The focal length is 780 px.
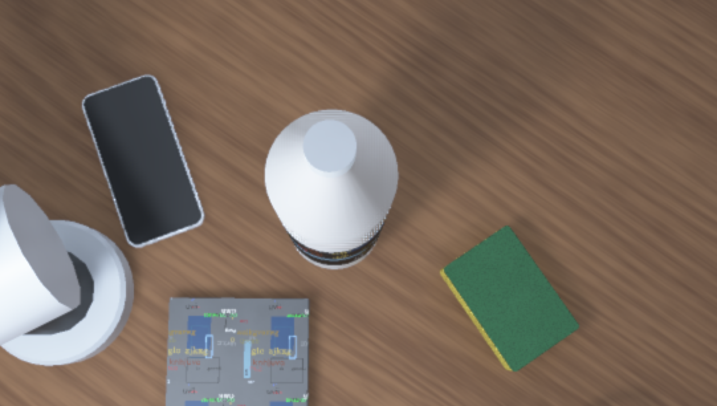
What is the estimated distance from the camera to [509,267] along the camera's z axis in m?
0.704

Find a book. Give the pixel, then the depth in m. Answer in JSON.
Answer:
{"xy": [236, 404], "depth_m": 0.690}

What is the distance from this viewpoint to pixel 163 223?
2.394 feet

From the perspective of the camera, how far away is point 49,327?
63.0cm

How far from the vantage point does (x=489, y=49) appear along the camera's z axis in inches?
30.45

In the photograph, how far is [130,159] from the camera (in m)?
0.739

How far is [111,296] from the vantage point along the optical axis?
2.267ft

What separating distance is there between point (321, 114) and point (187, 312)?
284 mm

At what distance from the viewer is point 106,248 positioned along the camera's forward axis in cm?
69.8

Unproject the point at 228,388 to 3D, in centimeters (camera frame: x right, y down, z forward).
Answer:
(-11.7, 16.7, 69.2)

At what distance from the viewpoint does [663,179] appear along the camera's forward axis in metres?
0.755

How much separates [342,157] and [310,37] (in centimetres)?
36.7

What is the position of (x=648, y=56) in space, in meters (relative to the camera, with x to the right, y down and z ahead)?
(0.286, -0.144, 0.776)

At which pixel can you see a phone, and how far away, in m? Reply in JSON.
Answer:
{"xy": [143, 161], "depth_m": 0.739}

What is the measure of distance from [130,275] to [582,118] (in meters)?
0.459

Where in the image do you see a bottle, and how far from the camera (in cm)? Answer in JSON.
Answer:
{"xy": [331, 186], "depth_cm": 46.0}
